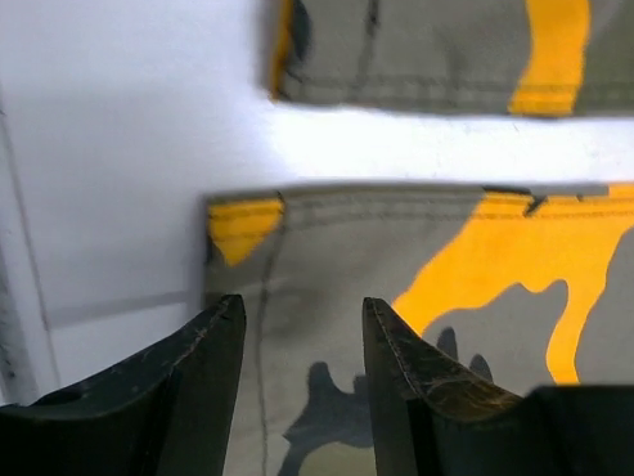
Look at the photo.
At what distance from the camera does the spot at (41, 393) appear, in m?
around 0.153 meters
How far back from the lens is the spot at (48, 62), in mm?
around 108 millimeters
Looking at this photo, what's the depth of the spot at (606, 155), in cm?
around 18.8 centimeters
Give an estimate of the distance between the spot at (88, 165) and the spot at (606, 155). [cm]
around 17.7 centimeters
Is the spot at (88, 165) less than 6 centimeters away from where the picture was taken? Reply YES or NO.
NO
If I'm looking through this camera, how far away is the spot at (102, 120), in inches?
around 4.7 inches
